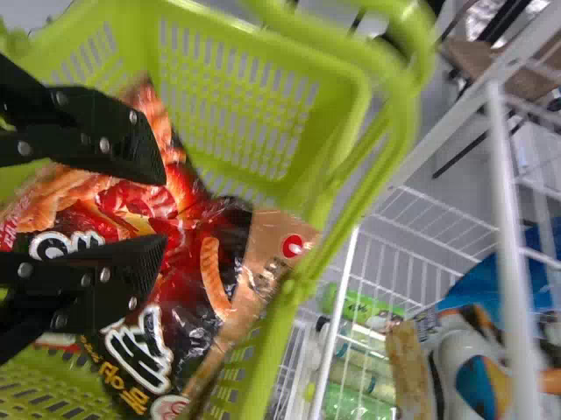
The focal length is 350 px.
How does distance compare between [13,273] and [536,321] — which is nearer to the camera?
[13,273]

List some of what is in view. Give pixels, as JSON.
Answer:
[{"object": "black-and-red snack bag", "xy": [197, 302]}]

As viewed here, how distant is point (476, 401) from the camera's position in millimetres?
324

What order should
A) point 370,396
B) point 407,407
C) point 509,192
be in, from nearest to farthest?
1. point 509,192
2. point 407,407
3. point 370,396

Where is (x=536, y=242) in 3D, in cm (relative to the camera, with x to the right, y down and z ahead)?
(24.3, 3.4, 33.1)

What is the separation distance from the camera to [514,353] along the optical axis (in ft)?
0.549

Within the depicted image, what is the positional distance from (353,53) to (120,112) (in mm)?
91

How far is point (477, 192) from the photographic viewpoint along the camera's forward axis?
1.769 meters

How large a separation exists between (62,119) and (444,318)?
403 millimetres

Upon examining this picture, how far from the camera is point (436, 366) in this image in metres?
0.367

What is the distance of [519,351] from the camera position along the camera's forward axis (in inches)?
6.55

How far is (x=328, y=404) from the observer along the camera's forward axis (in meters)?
0.615

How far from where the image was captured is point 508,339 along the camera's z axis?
0.572ft

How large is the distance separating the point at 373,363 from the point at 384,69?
2.102 feet

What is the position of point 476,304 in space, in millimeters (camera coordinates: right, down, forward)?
(206, 104, 368)

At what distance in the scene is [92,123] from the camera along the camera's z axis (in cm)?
12.0

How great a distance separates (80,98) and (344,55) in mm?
88

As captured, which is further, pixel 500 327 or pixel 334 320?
pixel 334 320
